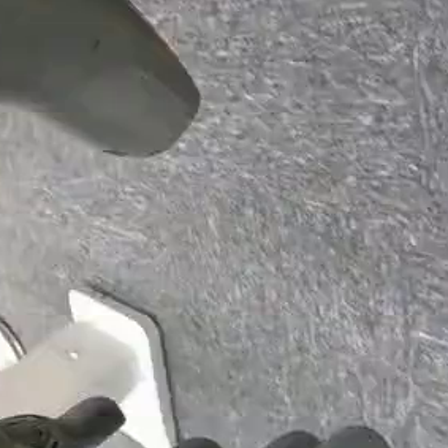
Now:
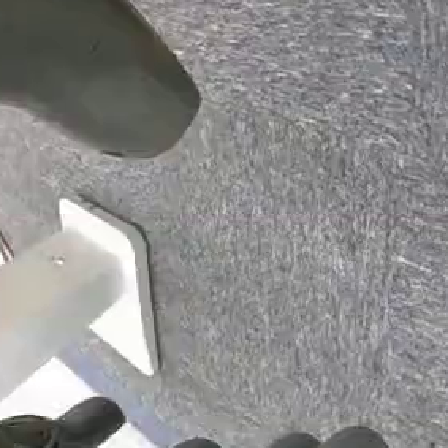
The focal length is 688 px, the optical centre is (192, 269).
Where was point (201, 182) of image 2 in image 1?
[213, 268]
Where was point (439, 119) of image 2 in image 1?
[447, 197]
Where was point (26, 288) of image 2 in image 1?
[38, 379]
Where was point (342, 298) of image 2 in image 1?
[364, 376]
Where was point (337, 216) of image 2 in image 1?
[353, 294]
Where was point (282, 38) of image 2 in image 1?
[284, 127]
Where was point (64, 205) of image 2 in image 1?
[73, 296]
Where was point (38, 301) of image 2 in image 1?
[55, 397]
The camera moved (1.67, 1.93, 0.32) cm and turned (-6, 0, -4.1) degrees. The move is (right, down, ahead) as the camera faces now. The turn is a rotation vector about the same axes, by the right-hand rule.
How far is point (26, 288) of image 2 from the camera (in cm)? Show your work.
Match in image 1: (38, 379)
Lens distortion: small
With the camera's turn undone = (38, 379) rotated by (6, 0, 4.1) degrees = (35, 295)
Shift in x = 35 − 26 = 9 px, too small to triangulate
Estimated depth ≈ 103.4 cm
